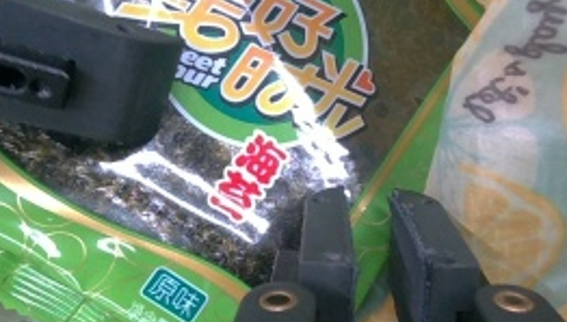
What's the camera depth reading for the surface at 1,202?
About 11.8 cm
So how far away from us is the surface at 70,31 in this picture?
About 8.0 cm
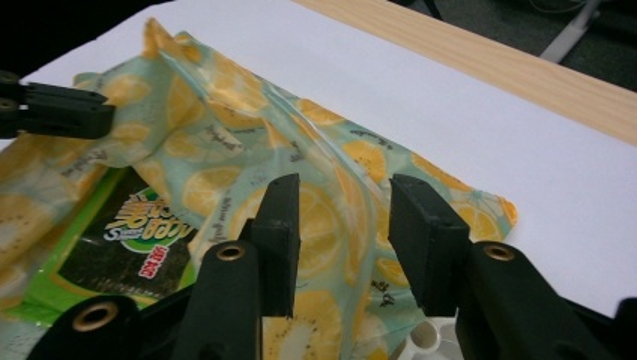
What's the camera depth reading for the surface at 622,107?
About 29.3 cm
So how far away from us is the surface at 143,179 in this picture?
About 21.9 cm
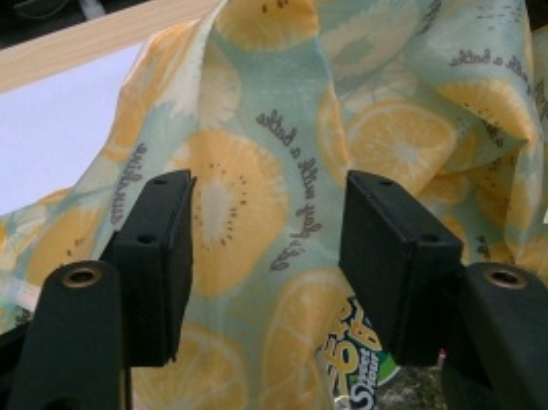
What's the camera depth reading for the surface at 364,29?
About 17.2 cm
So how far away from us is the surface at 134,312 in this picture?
About 7.8 cm
